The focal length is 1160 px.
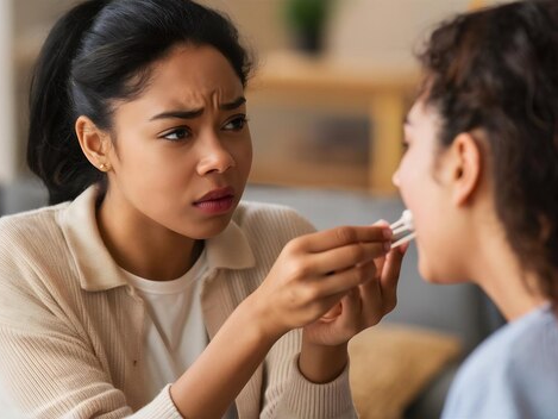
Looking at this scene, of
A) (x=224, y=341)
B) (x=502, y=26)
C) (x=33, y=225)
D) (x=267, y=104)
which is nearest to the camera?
(x=502, y=26)

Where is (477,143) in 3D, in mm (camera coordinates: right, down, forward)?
(202, -67, 1186)

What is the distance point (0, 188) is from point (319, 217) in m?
0.95

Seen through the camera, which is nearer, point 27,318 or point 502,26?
point 502,26

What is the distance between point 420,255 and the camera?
4.21 ft

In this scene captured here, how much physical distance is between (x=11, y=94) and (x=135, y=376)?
261 centimetres

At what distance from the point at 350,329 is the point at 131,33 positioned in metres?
0.51

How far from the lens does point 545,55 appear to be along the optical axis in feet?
3.80

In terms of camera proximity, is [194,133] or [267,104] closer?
[194,133]

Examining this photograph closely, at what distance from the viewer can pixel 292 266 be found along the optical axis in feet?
4.39

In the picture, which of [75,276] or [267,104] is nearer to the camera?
[75,276]

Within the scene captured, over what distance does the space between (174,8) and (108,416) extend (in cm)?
58

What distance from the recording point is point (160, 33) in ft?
5.28

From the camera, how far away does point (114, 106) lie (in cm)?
164

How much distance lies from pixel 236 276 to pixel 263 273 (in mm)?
49

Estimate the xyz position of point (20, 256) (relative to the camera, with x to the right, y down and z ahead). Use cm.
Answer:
(-37, 7, 164)

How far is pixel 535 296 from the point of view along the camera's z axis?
119 cm

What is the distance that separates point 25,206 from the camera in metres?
3.29

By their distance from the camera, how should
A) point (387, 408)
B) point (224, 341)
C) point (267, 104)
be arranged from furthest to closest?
1. point (267, 104)
2. point (387, 408)
3. point (224, 341)

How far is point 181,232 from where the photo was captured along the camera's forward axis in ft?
5.32

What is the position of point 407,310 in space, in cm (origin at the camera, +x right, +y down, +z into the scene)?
(34, 27, 310)

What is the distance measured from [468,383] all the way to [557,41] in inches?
13.8

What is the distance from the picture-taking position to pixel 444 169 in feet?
4.01
